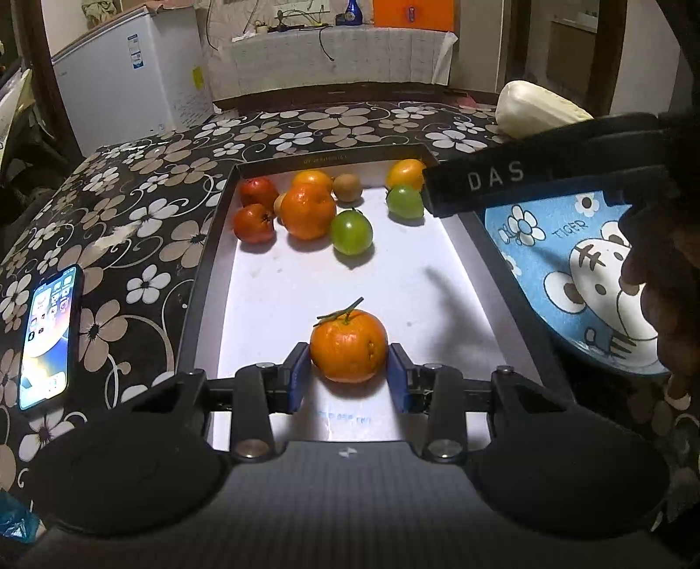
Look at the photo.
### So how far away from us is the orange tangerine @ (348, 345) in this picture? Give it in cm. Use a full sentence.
The range from the camera to the orange tangerine @ (348, 345) is 13.8 cm.

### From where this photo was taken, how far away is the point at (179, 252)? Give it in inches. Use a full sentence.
The estimated depth of the point at (179, 252) from the camera is 10.1 in.

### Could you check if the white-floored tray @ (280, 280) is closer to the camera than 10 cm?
Nope.

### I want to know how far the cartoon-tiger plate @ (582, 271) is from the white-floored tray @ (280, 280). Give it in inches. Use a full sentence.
The actual distance between the cartoon-tiger plate @ (582, 271) and the white-floored tray @ (280, 280) is close to 9.1 in.

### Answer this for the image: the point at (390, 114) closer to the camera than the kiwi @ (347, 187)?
Nope.

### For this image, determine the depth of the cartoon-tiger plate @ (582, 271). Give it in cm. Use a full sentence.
Measured from the camera, the cartoon-tiger plate @ (582, 271) is 20.9 cm away.

